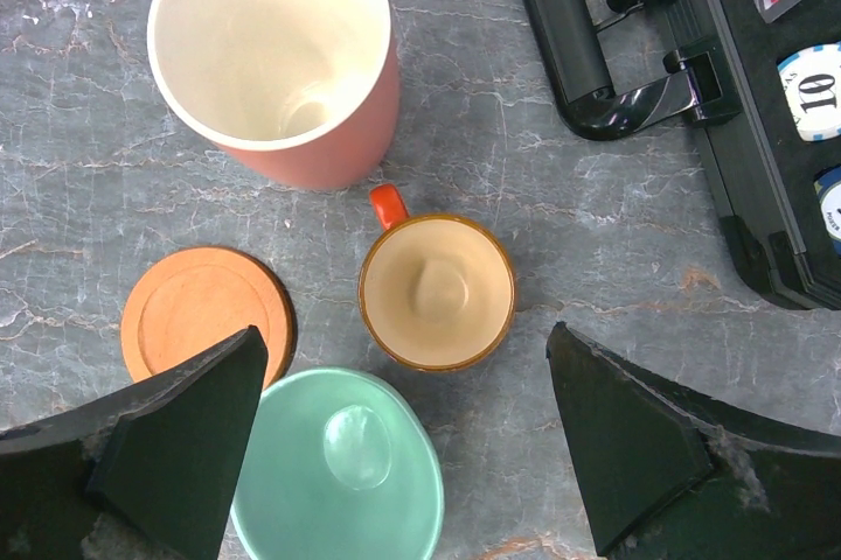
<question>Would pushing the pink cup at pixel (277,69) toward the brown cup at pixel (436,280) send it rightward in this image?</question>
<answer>yes</answer>
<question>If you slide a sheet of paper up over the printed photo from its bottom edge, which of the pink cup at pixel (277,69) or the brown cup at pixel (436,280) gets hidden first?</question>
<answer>the brown cup</answer>
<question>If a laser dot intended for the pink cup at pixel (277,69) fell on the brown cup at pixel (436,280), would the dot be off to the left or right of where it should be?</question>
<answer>right</answer>
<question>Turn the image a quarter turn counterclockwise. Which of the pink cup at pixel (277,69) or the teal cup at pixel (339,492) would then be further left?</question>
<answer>the pink cup</answer>
